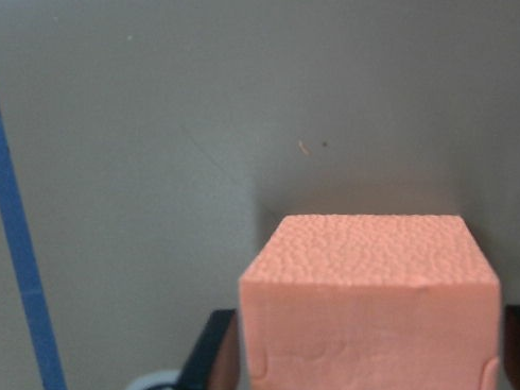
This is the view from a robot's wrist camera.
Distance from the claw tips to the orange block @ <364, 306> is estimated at 5.2 centimeters.
